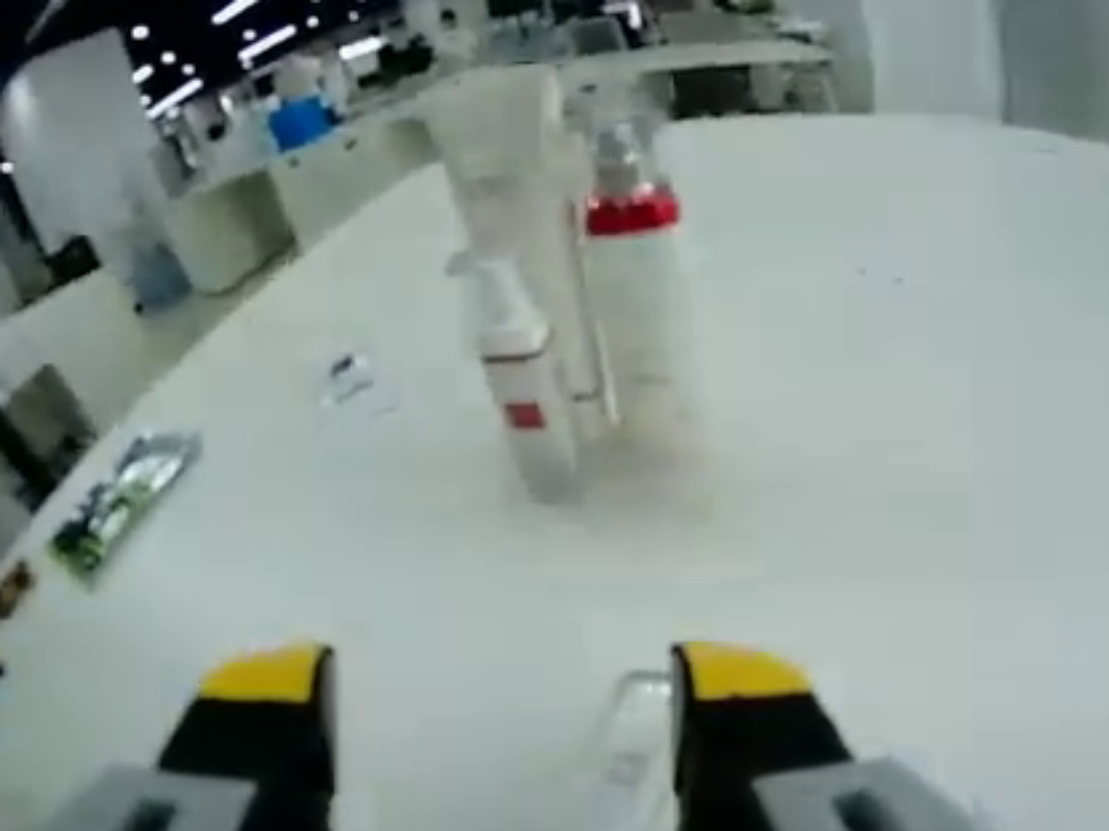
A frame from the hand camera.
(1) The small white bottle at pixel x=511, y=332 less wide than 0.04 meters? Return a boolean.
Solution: true
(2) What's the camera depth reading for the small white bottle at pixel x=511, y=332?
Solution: Roughly 0.213 meters.
